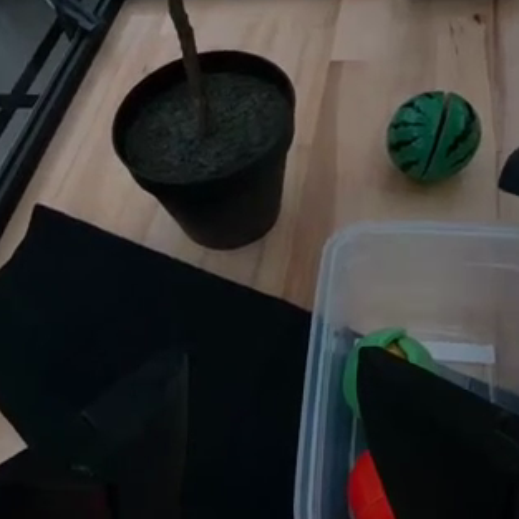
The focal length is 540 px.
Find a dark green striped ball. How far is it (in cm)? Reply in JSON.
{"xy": [435, 126], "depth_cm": 36.9}
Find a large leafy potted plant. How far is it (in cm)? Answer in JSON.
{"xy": [203, 120], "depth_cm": 36.6}
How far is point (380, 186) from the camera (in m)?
0.421
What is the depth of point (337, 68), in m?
0.504
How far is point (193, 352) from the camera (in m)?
0.368
